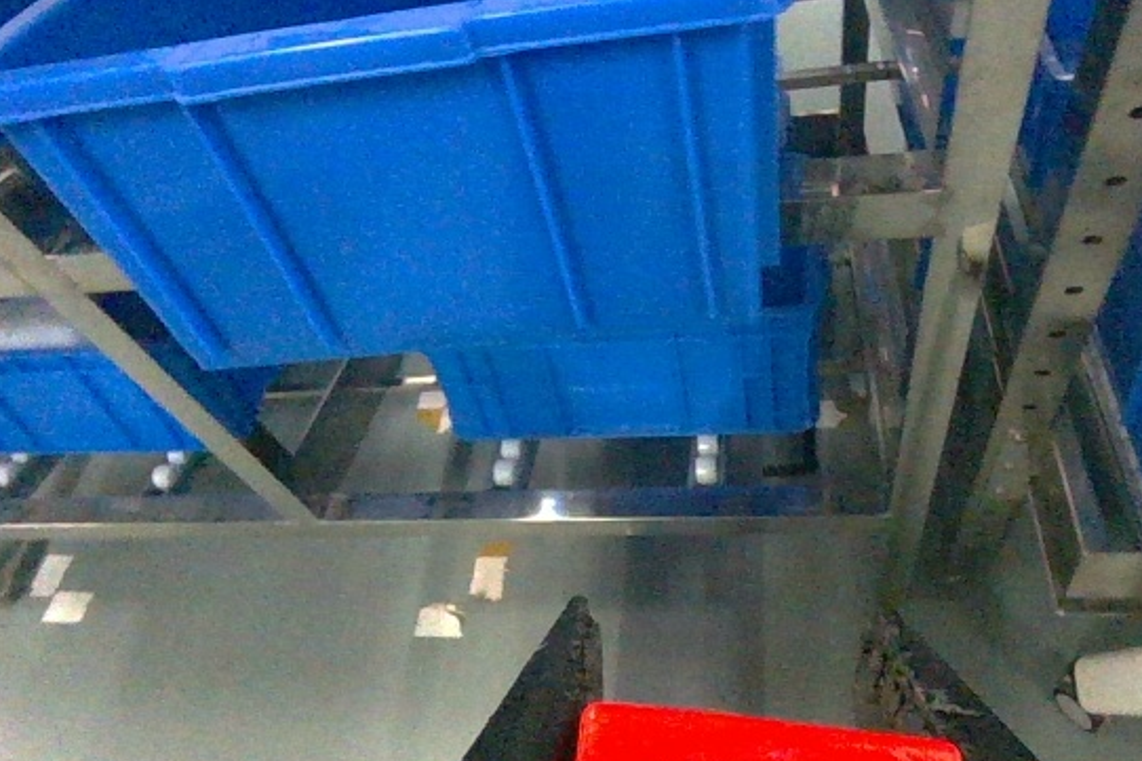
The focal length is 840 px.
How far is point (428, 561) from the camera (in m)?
1.181
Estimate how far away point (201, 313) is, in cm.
42.9
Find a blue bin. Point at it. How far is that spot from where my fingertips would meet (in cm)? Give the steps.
Where the fingertips would meet: at (719, 623), depth ≈ 10.1 cm
Blue bin: at (376, 131), depth ≈ 34.2 cm
Ahead = object depth - fingertip depth = 34.2 - 10.1 = 24.1 cm
Right of the fingertips ≈ -11.8 cm
Down from the fingertips ≈ -14.6 cm
Distance = sqrt(ahead^2 + right^2 + down^2) = sqrt(24.1^2 + (-11.8)^2 + (-14.6)^2) = 30.5 cm
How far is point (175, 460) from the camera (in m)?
1.023
